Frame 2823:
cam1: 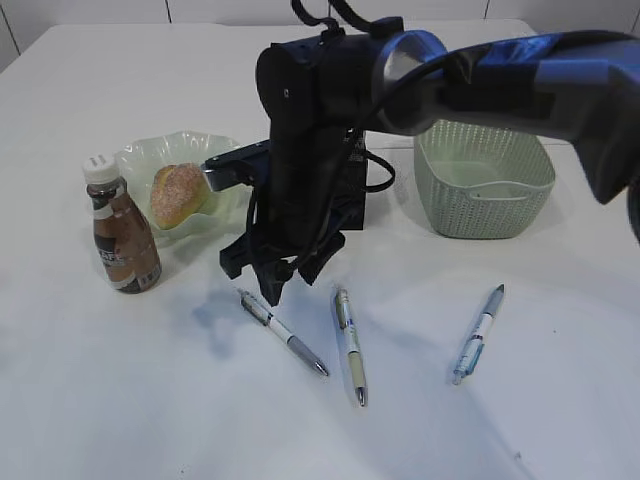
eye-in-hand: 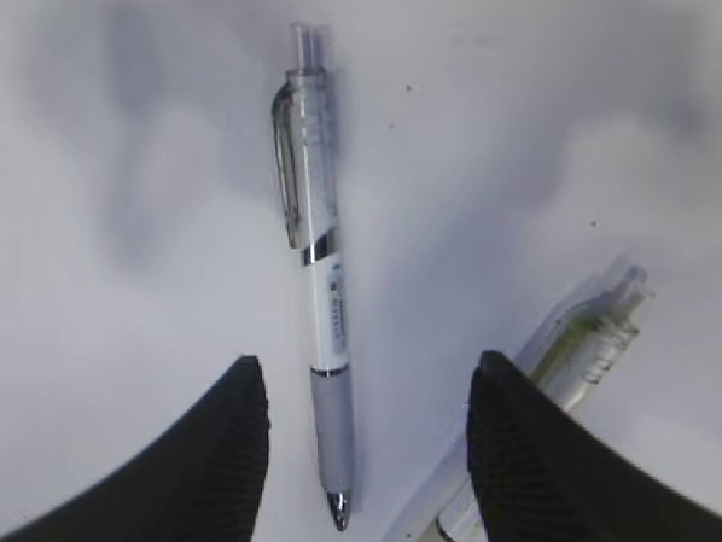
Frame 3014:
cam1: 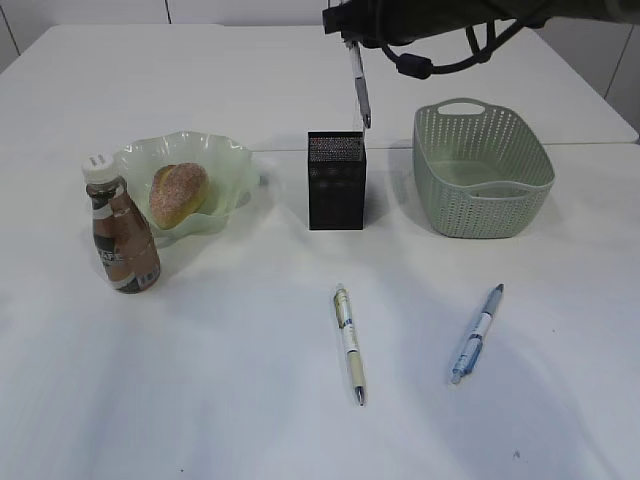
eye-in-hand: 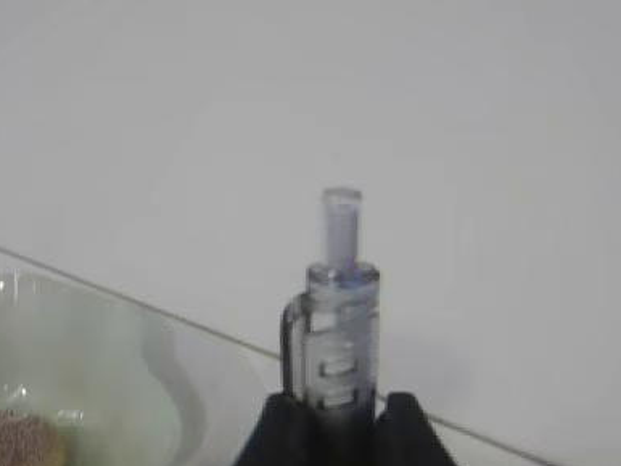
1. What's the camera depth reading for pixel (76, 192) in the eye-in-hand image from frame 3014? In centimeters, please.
56.0 cm
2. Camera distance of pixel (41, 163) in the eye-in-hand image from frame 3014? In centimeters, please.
58.8 cm
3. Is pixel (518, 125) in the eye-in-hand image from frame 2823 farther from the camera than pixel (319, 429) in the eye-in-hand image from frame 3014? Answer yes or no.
yes
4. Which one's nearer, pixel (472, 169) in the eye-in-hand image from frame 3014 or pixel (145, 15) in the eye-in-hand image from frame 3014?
pixel (472, 169) in the eye-in-hand image from frame 3014
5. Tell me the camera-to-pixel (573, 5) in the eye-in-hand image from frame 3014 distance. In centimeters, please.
65.2 cm
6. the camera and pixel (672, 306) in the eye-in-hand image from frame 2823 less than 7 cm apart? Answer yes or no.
no
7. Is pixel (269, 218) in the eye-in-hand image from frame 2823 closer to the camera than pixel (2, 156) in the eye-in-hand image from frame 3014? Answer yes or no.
yes
